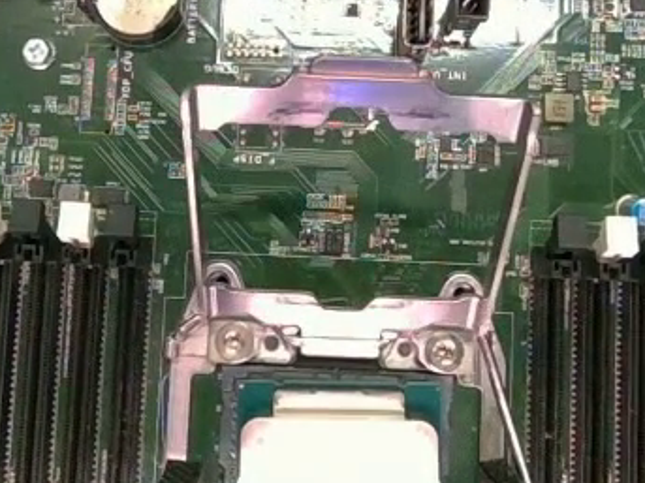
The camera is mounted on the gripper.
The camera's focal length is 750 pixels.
### Depth estimate for the green motherboard at 299,207, please.
17 cm

### Compute the depth of the spot at 34,254 in camera coordinates.
16 cm

### How far do you reckon the green motherboard at 299,207 is from the spot at 241,126?
2 cm

